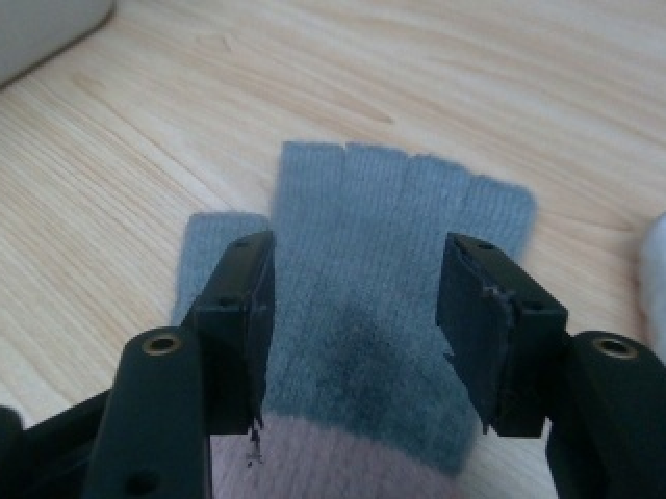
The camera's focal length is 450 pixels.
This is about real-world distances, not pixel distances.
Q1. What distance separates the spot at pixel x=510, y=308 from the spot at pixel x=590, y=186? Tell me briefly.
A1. It comes to 0.130m.

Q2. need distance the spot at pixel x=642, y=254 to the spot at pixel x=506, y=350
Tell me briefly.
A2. The distance is about 0.106m.

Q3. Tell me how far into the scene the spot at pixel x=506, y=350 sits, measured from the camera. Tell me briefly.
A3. 0.070m.

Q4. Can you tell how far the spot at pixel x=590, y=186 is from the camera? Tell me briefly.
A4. Looks like 0.175m.

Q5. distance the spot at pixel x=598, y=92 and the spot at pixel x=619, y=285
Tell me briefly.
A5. I'd say 0.098m.

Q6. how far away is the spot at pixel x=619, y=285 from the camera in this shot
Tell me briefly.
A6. I'd say 0.153m.

